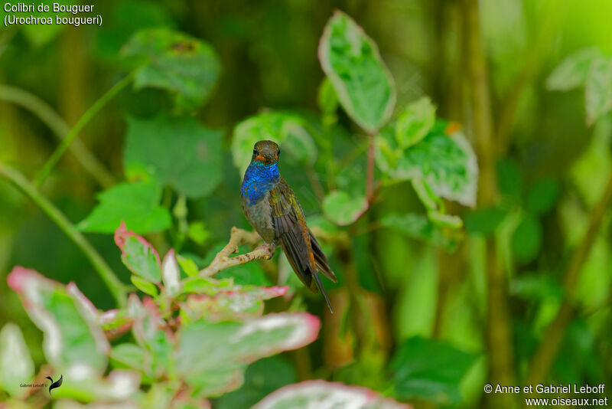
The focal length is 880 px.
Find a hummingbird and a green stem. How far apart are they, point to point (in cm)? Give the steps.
Hummingbird: at (281, 217), depth ≈ 46.2 cm
Green stem: at (79, 128), depth ≈ 61.1 cm
Difference across the image ≈ 15.6 cm
Depth difference = 61.1 − 46.2 = 14.9 cm
Total distance = √(difference across the image² + depth difference²) = √(15.6² + 14.9²) = 21.6 cm
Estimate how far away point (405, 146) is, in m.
0.530
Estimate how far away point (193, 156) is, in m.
0.633
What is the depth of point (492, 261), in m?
0.730
